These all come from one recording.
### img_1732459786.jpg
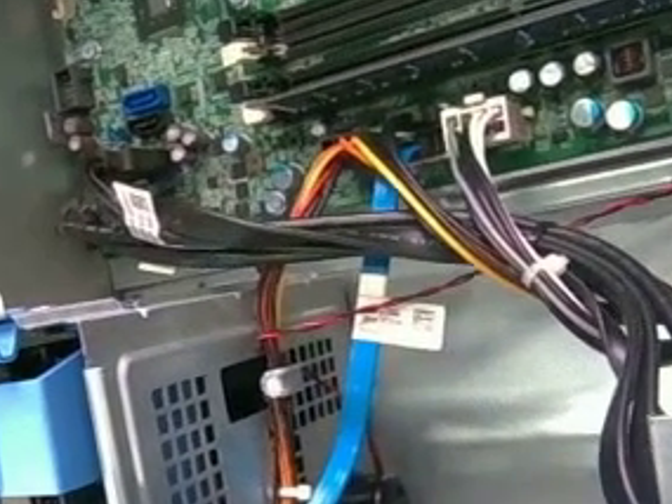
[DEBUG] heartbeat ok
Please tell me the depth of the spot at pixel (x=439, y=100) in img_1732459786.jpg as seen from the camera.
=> About 29.6 cm
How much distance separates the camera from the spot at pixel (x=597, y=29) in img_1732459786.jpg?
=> About 27.7 cm
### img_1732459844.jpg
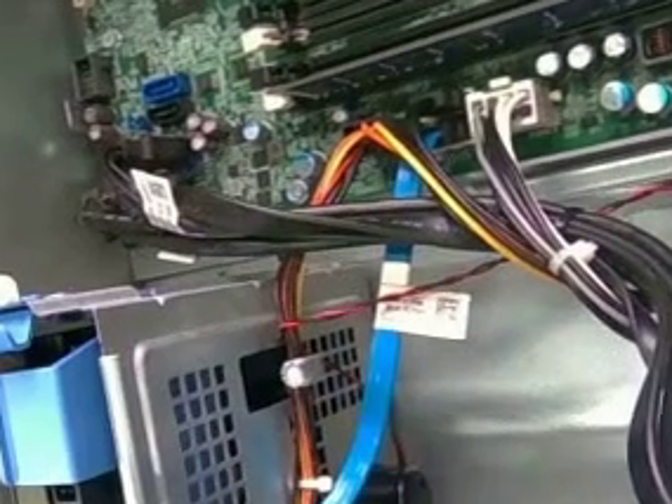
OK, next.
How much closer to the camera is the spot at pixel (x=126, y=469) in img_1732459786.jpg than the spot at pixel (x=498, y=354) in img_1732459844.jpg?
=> 11.1 cm
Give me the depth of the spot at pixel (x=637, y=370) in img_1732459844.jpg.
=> About 29.9 cm
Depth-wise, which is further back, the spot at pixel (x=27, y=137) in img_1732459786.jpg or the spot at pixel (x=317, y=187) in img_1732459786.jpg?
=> The spot at pixel (x=27, y=137) in img_1732459786.jpg
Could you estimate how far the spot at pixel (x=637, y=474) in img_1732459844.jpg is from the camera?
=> About 18.6 cm
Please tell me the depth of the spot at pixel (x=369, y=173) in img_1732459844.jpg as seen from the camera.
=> About 29.7 cm
